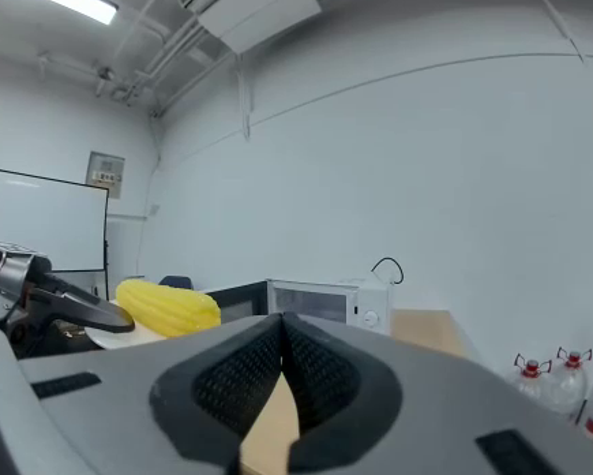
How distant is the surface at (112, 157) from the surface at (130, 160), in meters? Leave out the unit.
0.22
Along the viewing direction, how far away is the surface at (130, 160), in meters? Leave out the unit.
1.97
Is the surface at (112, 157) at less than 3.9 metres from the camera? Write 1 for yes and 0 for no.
1
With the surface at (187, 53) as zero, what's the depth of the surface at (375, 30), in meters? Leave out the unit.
-0.44
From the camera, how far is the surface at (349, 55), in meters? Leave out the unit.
1.04
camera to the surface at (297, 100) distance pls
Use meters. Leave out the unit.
1.23
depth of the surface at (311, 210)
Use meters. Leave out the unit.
1.19
